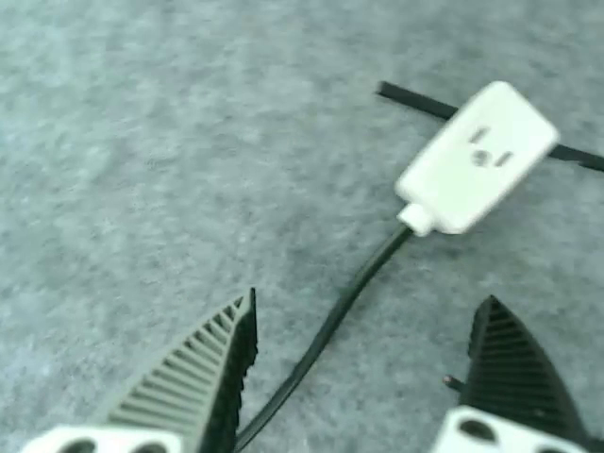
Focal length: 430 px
Prompt: Quick one: depth of pixel (307, 200), in meters? Roughly is fine.
Response: 0.18m

Prompt: For this image, determine the depth of pixel (426, 343). Measure in meters. Roughly is fine.
Response: 0.18m

Prompt: For this image, determine the depth of pixel (550, 23). Measure in meters. Roughly is fine.
Response: 0.18m

Prompt: I'd like to know the distance between pixel (307, 200) and pixel (211, 203). Measure in meters. Roughly is fine.
Response: 0.04m

